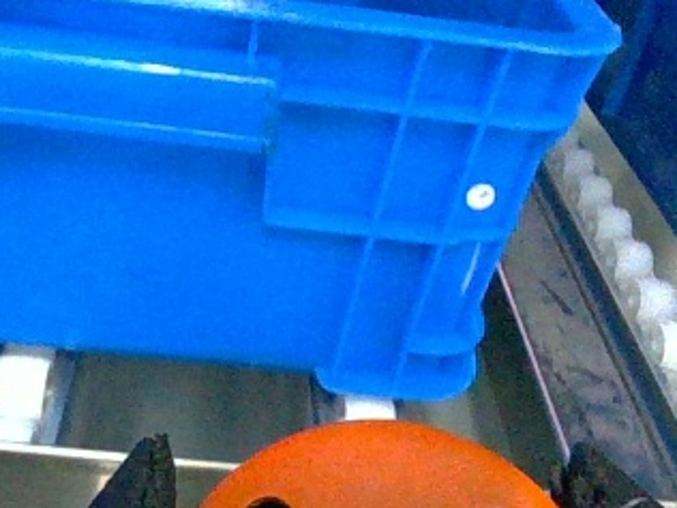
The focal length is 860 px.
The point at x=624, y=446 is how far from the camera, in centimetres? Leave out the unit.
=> 36.4
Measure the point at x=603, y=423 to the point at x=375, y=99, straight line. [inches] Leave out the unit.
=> 7.1
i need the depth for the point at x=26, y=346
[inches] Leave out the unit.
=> 13.4
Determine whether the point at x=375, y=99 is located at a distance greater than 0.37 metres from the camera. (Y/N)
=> N.
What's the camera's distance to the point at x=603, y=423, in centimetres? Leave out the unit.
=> 37.1
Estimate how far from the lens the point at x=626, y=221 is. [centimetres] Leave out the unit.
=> 55.8
